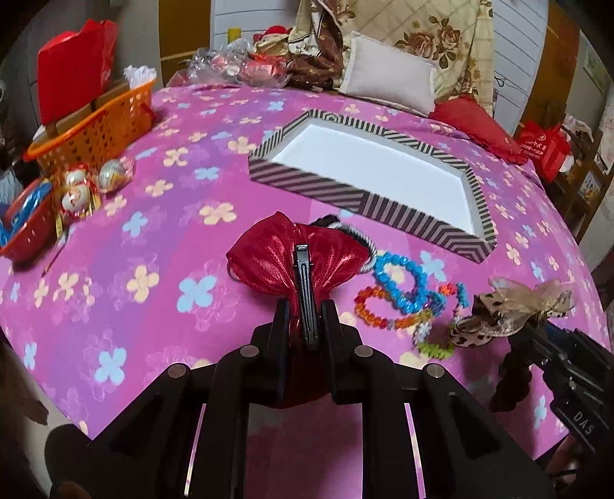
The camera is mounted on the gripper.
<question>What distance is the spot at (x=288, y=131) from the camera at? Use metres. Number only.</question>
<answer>0.347</answer>
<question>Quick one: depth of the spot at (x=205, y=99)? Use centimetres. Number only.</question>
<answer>52.5</answer>
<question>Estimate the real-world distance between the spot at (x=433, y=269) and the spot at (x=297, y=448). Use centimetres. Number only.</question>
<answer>22.0</answer>
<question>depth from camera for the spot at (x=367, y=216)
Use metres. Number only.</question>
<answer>0.271</answer>
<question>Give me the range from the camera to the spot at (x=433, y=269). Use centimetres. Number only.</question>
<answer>23.4</answer>
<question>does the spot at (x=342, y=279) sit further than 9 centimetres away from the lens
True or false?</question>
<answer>True.</answer>
